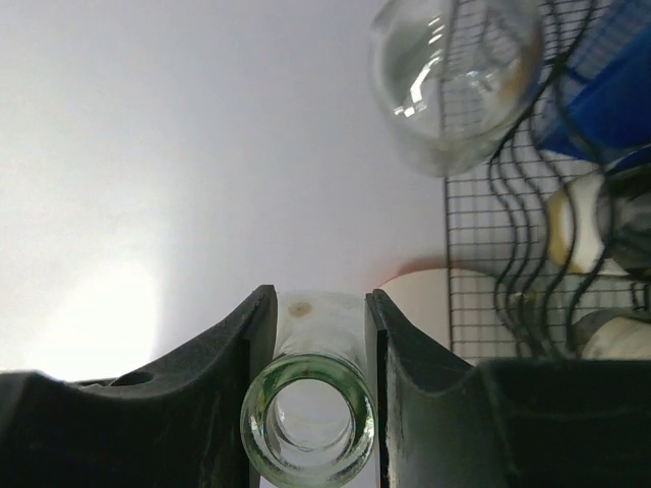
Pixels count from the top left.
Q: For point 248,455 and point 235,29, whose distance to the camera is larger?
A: point 235,29
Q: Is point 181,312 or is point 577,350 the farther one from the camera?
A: point 181,312
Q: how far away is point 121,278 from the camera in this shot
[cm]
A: 76.3
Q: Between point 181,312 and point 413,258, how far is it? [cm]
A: 44.9
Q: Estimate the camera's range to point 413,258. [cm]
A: 63.5
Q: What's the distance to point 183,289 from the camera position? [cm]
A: 76.2
